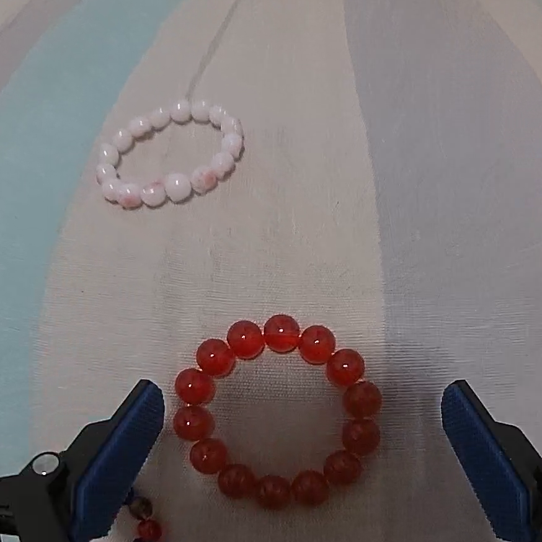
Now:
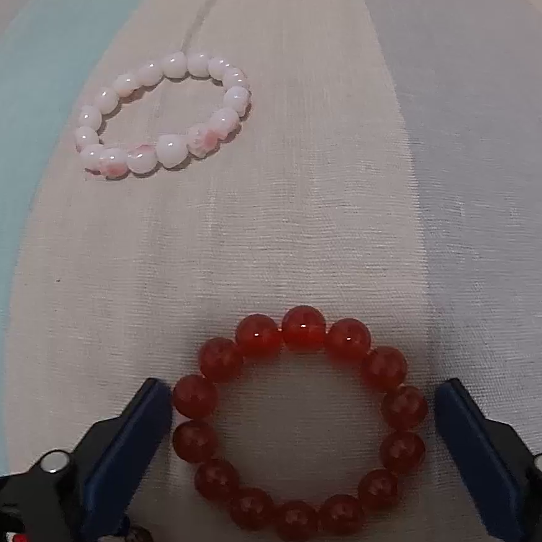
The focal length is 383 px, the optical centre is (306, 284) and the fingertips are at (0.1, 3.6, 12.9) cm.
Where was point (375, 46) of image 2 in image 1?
[354, 93]
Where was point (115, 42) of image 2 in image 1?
[129, 85]
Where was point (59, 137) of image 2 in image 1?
[82, 170]
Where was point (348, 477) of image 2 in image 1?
[316, 456]
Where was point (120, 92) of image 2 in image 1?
[134, 133]
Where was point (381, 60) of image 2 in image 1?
[357, 106]
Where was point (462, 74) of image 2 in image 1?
[431, 116]
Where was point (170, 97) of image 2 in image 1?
[177, 139]
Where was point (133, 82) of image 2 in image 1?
[145, 125]
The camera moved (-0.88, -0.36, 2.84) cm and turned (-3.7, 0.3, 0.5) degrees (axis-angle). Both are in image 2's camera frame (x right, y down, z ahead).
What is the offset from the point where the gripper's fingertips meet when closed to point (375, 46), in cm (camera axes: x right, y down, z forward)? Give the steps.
In image 1: (354, 93)
Lens distortion: too large to triangulate
Estimated depth ≈ 15.6 cm
Right of the camera ≈ 3.3 cm
Down from the camera ≈ -11.4 cm
From the fingertips = (right, down, depth) - fingertips = (3.3, -11.4, 15.6) - (0.1, 3.6, 12.9) = (3.2, -15.0, 2.7) cm
Is that point where the fingertips would close? no
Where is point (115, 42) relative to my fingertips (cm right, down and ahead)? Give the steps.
In image 1: (129, 85)
Lens distortion: too large to triangulate
Estimated depth ≈ 16.2 cm
Right of the camera ≈ -10.6 cm
Down from the camera ≈ -13.5 cm
From the fingertips = (right, down, depth) - fingertips = (-10.6, -13.5, 16.2) - (0.1, 3.6, 12.9) = (-10.7, -17.1, 3.3) cm
Is that point where the fingertips would close? no
